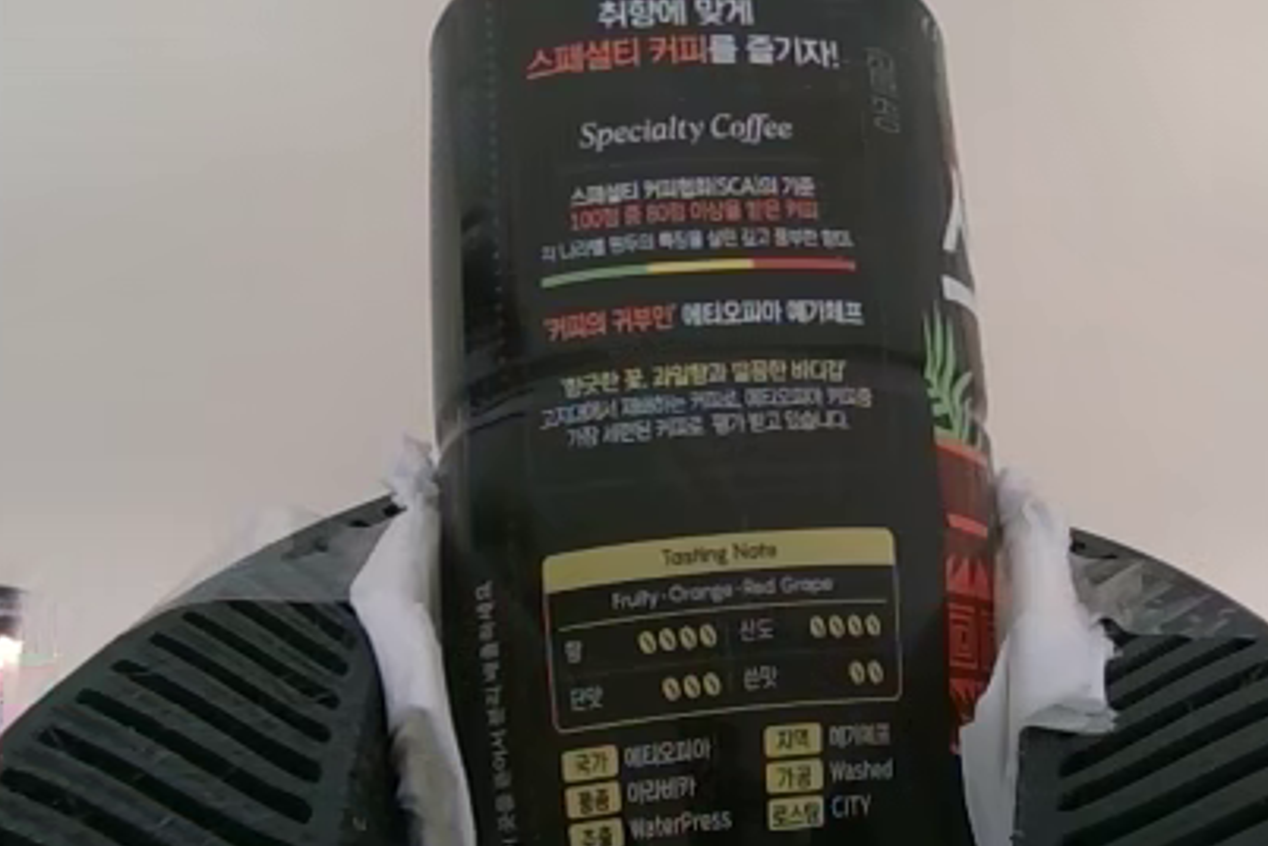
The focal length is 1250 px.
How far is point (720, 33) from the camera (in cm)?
11.2
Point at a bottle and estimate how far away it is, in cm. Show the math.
Location: (717, 471)
Endpoints: (439, 414), (982, 398)
Span in pixels = √((982 − 439)² + (414 − 398)²) = 543 px
Actual span ≈ 5.0 cm
Distance = focal length × actual span ÷ span in pixels = 1250 × 5.0 ÷ 543 = 11.5 cm
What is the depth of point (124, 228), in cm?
26.4
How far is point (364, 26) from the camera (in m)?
0.281
